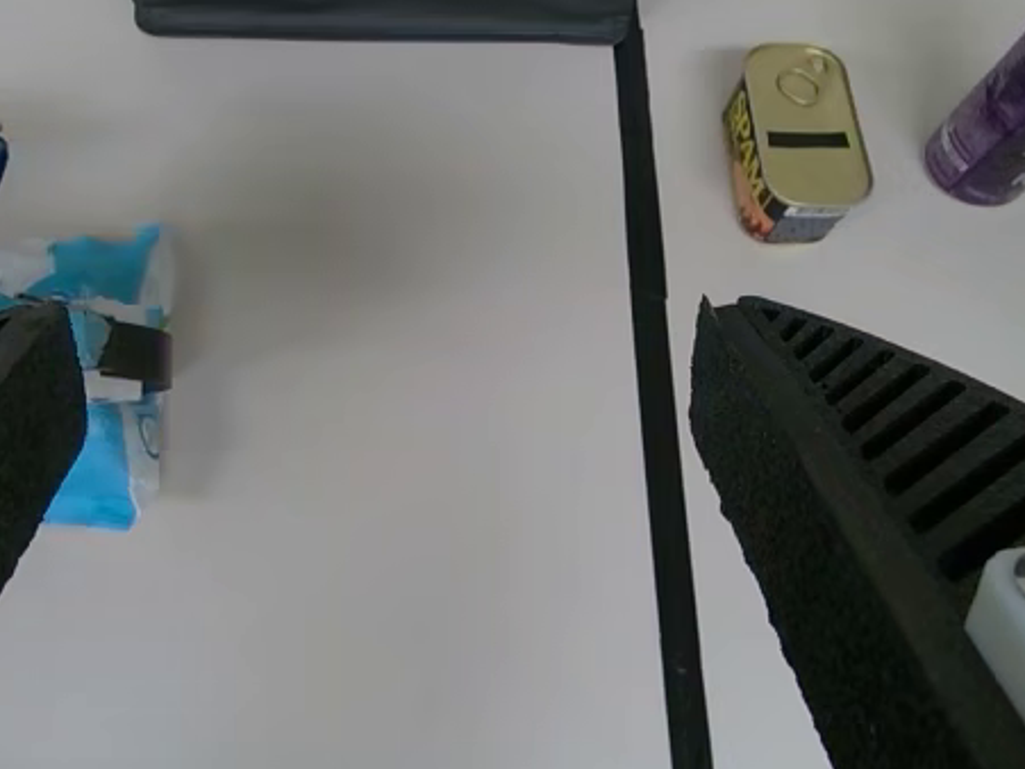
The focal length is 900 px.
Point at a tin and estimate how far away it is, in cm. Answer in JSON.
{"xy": [796, 142], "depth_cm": 46.4}
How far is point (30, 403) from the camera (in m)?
0.100
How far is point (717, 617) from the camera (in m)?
0.408
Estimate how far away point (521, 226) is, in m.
0.493
